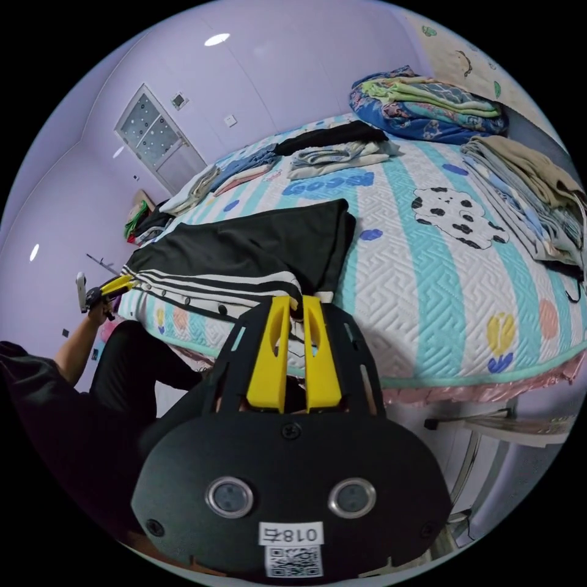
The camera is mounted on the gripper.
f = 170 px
Q1. Depth comparison between the point at (158, 284) and the point at (203, 268): which is farther?
A1. The point at (158, 284)

Q2. Let me know the depth of the point at (427, 355).
A2. Approximately 167 mm

Q3. Tell me the distance from the viewpoint to the point at (206, 203).
A3. Approximately 738 mm

Q4. quick check: the point at (148, 328) or the point at (214, 403) closer to cam?
A4. The point at (214, 403)

